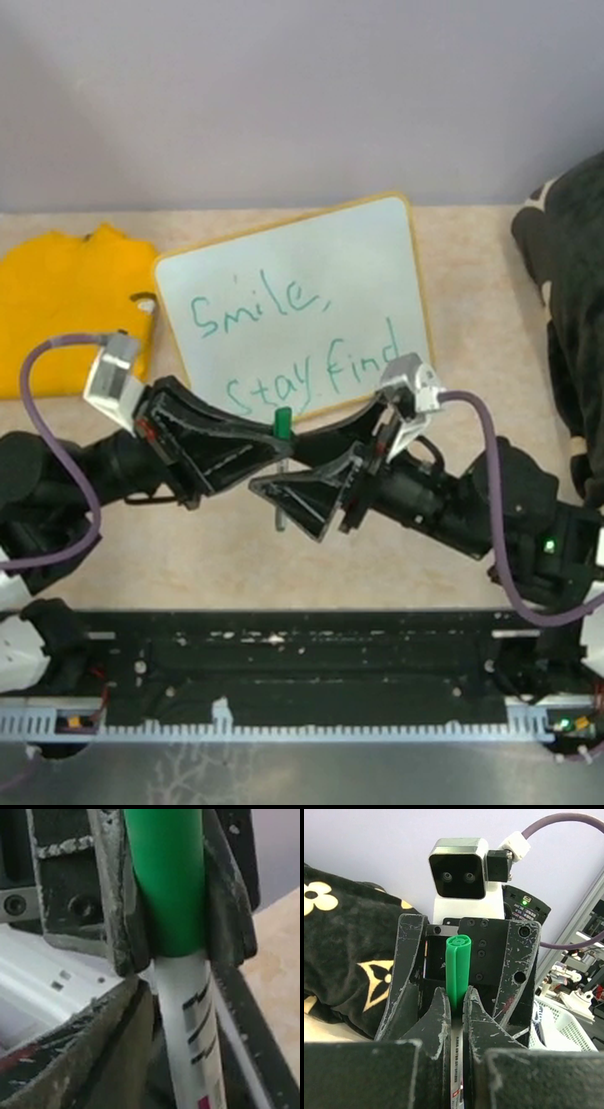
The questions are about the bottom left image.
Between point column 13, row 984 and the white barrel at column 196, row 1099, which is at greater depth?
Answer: point column 13, row 984
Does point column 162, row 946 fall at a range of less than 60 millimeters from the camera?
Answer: No
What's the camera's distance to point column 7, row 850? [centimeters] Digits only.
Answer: 18.7
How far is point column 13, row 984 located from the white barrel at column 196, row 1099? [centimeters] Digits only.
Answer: 37.3
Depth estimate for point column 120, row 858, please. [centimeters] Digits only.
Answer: 11.0
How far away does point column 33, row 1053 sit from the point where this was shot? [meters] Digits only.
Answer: 0.101
